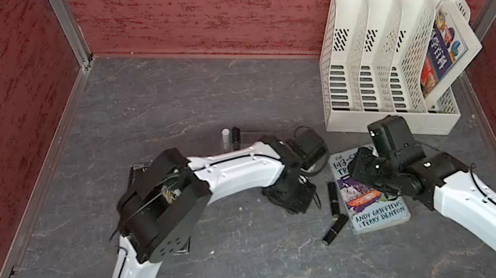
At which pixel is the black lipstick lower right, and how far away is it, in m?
(328, 237), 0.872 m
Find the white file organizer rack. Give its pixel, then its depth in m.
(371, 55), 1.190 m
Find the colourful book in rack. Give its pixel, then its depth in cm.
(448, 44), 97.0 cm
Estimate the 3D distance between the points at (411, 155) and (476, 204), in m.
0.139
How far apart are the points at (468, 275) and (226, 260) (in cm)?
51.5
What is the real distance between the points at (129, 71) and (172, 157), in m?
0.730
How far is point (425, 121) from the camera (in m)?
1.027
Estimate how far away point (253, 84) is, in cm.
117.0
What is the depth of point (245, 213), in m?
0.917
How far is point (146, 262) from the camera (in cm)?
53.0
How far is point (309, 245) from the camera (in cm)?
87.2
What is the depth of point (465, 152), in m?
1.029
